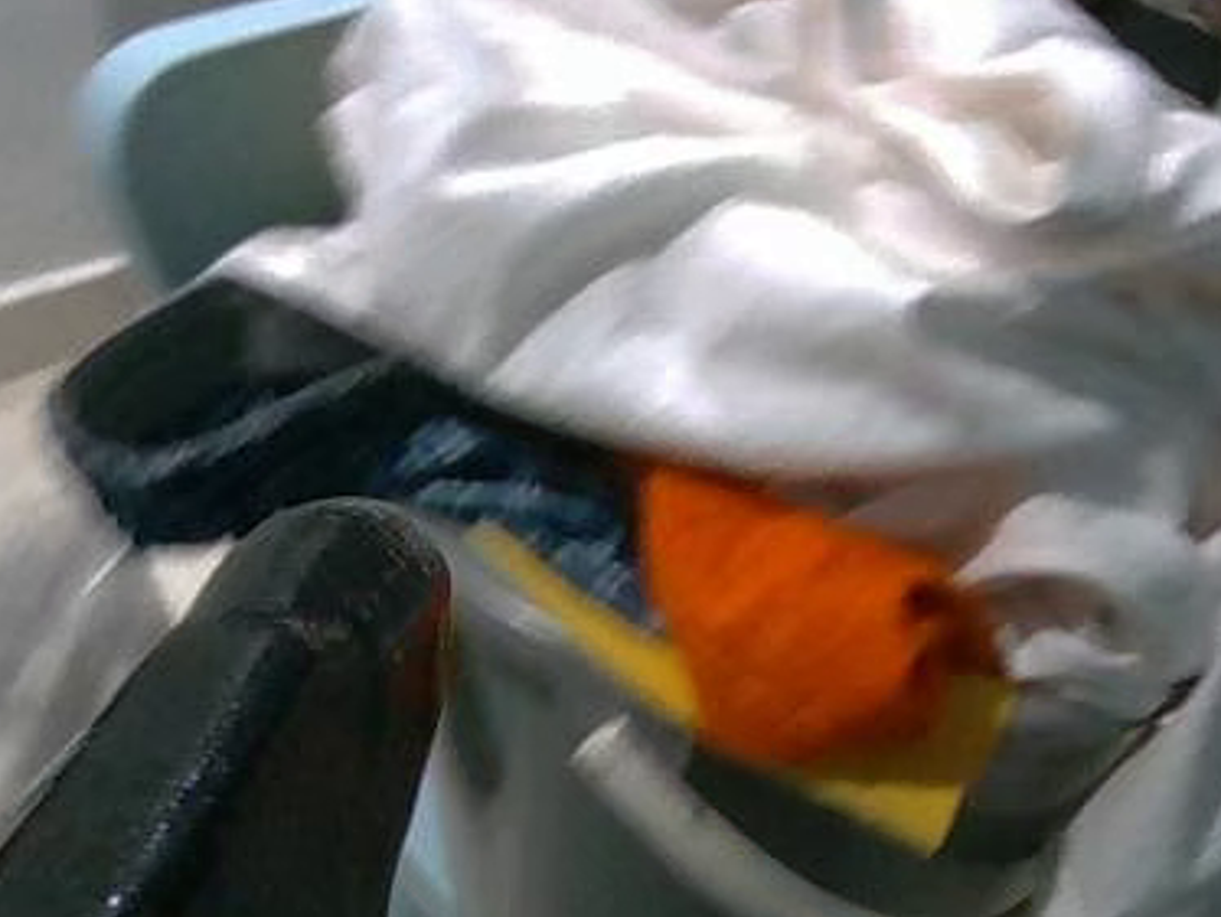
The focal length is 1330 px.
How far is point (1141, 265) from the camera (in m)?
0.269
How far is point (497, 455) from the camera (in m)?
0.332
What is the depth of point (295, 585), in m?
0.080
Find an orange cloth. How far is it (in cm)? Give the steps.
Pixel: (817, 631)
Edges: (748, 755), (838, 524)
Apparent span = √((838 - 748)² + (755 - 524)²) = 248 px
Physical span ≈ 5.5 cm
Distance = focal length · physical span / apparent span = 1330 · 5.5 / 248 = 29.5 cm
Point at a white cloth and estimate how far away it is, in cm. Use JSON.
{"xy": [739, 174], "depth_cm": 30.2}
